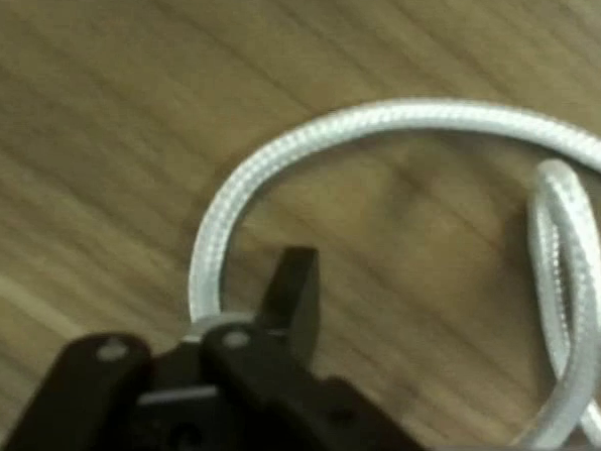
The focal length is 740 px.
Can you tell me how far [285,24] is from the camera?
145mm

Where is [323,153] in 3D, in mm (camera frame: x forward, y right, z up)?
(154, 5, 15)

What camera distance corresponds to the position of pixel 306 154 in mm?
153

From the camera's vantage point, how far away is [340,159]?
155 millimetres

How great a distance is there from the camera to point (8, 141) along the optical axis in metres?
0.152

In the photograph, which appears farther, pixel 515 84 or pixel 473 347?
pixel 473 347

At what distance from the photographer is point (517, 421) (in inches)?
7.02

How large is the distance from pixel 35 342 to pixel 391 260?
0.082m

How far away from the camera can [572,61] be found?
0.148 metres

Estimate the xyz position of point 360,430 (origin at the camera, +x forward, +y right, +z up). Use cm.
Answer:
(9.2, 0.7, -2.5)

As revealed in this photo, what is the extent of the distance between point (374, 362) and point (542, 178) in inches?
2.23

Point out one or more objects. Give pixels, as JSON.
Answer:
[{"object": "white ropes", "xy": [593, 291]}]

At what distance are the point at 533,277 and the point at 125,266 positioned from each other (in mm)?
90

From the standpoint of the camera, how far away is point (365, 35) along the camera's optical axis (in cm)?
14.6

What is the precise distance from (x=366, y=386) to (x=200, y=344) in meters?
0.059

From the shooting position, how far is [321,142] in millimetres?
151

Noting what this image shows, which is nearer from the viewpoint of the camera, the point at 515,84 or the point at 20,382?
the point at 515,84
